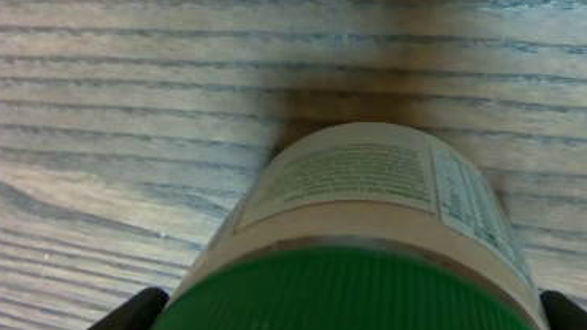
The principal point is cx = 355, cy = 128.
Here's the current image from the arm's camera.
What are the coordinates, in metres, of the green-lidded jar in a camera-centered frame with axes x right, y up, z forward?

(0.000, -0.021, 0.061)

